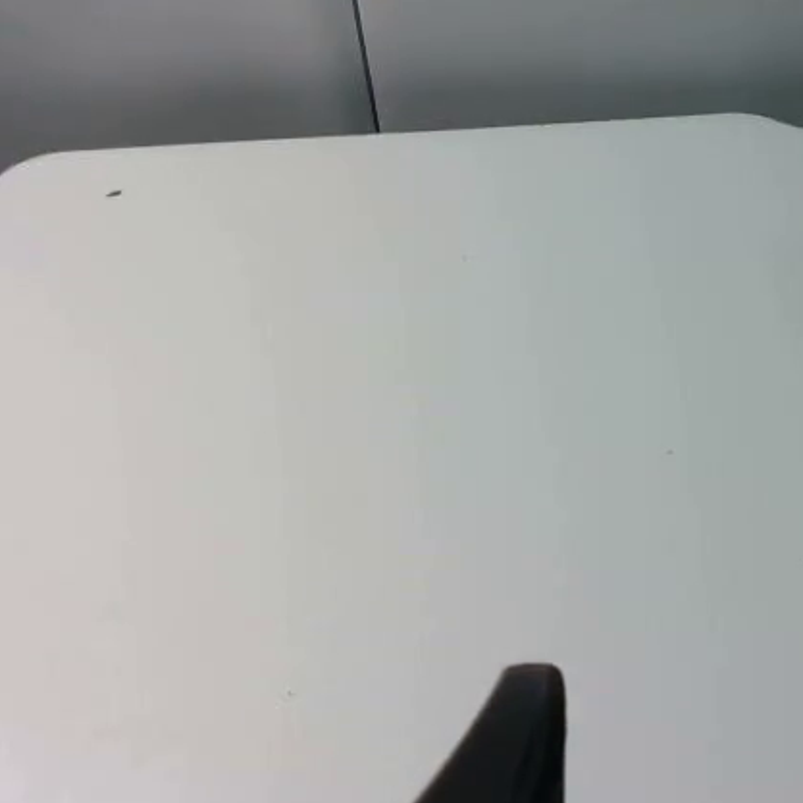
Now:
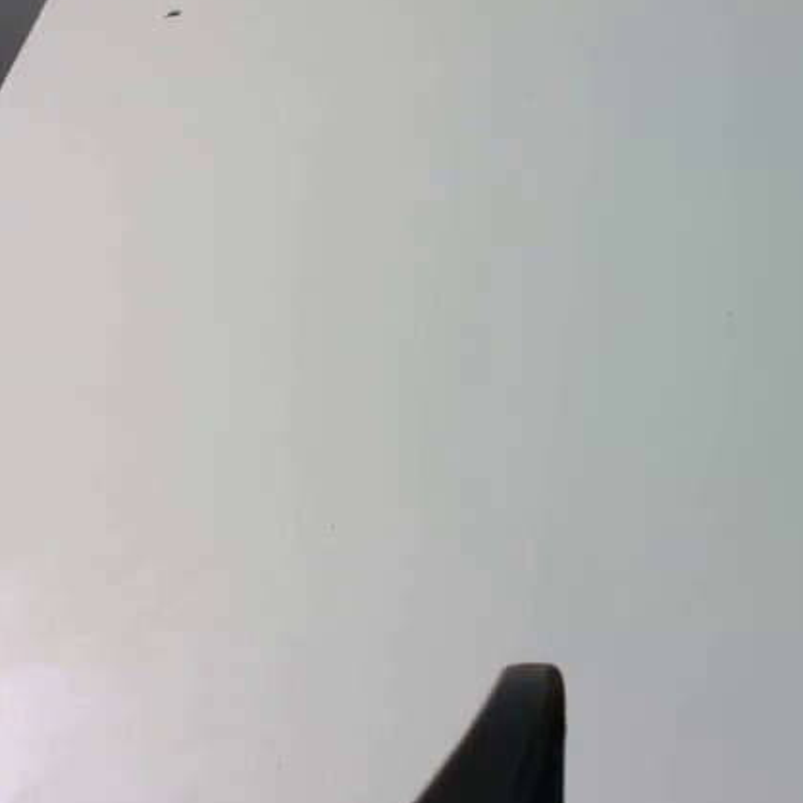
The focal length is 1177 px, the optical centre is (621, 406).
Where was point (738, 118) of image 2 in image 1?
[665, 263]
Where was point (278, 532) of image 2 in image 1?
[236, 705]
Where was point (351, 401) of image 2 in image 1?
[304, 565]
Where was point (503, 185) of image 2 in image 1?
[444, 341]
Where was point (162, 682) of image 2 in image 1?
out of view
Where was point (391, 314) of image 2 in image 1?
[341, 475]
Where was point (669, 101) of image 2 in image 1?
[599, 250]
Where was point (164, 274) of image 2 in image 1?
[113, 451]
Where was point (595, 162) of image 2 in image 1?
[532, 313]
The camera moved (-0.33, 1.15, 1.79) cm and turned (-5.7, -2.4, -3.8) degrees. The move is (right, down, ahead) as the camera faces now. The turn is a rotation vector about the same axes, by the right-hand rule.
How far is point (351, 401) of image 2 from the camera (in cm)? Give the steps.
Match in image 1: (304, 565)
Lens distortion: small
With the camera's turn undone = (304, 565) rotated by (5.7, 2.4, 3.8) degrees = (353, 427)
Parallax in y = 427 - 401 = 26 px
Pixels from centre = 427 - 406 = 21 px
Depth = (focal length * move down - pixels from centre * move ahead) / parallax = (1177 * 1.15 - 21 * 1.79) / 26 = (1353.55 - 37.59) / 26 = 1315.96 / 26 = 50.6 cm
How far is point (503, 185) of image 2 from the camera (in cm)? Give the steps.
Match in image 1: (444, 341)
Lens distortion: small
With the camera's turn undone = (444, 341) rotated by (5.7, 2.4, 3.8) degrees = (501, 213)
Parallax in y = 213 - 185 = 28 px
Pixels from centre = 213 - 406 = -193 px
Depth = (focal length * move down - pixels from centre * move ahead) / parallax = (1177 * 1.15 - (-193) * 1.79) / 28 = (1353.55 - (-345.47)) / 28 = 1699.02 / 28 = 60.7 cm
